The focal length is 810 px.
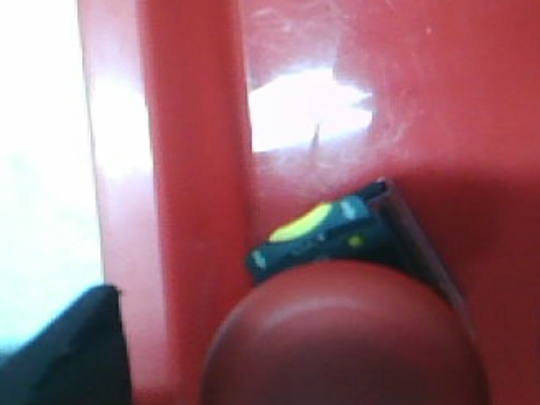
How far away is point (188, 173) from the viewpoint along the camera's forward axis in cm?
16.7

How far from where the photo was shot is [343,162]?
0.592ft

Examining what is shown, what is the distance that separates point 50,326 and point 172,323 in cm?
6.0

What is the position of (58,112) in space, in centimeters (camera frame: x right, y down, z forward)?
(-5.0, -2.2, 19.7)

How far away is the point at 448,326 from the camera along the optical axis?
10.7 cm

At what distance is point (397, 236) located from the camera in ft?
0.473

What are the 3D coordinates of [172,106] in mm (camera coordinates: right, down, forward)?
(-20, -19, 162)

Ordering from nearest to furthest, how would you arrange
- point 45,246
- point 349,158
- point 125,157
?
point 125,157 < point 349,158 < point 45,246

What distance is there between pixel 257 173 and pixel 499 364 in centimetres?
6.8

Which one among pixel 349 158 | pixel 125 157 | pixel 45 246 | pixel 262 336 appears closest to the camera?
pixel 262 336

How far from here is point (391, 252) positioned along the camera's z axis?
5.53 inches

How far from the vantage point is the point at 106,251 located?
16.2cm

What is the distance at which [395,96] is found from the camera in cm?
17.6

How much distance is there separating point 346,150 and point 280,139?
0.050 feet

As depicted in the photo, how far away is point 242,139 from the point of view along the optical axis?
0.600ft

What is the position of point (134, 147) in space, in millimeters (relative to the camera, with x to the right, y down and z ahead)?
(-26, -11, 159)

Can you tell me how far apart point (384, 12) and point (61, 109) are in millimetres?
80

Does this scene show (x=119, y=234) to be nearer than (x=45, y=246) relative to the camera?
Yes

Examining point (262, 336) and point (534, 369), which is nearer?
point (262, 336)

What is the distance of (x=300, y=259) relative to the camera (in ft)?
0.466

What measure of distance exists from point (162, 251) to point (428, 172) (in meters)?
0.060

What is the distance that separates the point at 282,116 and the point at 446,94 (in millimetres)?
37

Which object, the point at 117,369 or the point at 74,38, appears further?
the point at 74,38
